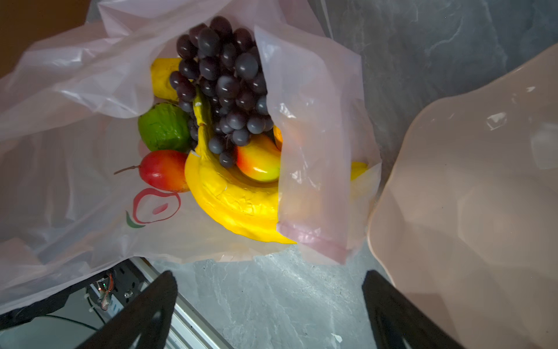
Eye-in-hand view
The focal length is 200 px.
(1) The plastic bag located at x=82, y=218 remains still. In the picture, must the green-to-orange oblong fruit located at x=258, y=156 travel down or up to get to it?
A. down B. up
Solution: A. down
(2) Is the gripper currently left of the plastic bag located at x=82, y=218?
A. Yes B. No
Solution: B. No
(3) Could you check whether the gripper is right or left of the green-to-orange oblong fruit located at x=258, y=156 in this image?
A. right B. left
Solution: A. right
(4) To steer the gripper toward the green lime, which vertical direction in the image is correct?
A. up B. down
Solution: A. up
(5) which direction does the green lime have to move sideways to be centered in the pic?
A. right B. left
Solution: A. right
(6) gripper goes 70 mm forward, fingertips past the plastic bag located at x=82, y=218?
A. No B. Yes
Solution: A. No
